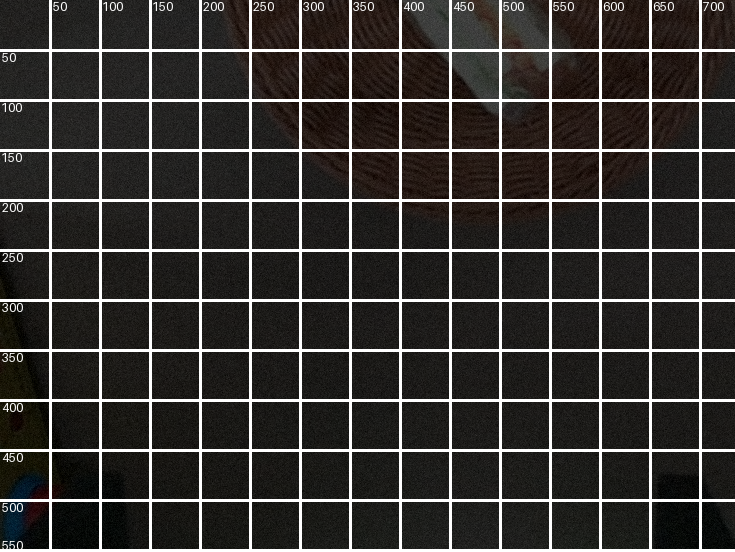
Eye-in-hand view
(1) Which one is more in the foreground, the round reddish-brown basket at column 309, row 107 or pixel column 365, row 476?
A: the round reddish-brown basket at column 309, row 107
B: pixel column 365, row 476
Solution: A: the round reddish-brown basket at column 309, row 107
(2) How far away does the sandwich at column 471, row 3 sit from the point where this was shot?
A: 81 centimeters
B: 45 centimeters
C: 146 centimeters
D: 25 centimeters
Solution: B: 45 centimeters
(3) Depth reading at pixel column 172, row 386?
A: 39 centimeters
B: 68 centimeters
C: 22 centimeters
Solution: B: 68 centimeters
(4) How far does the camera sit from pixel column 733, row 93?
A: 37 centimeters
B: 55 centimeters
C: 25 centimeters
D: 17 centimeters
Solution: B: 55 centimeters
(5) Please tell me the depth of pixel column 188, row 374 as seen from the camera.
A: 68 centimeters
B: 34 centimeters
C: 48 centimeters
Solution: A: 68 centimeters
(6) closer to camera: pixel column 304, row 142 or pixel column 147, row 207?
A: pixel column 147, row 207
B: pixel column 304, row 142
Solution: B: pixel column 304, row 142
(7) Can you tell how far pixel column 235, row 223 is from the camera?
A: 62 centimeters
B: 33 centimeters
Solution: A: 62 centimeters
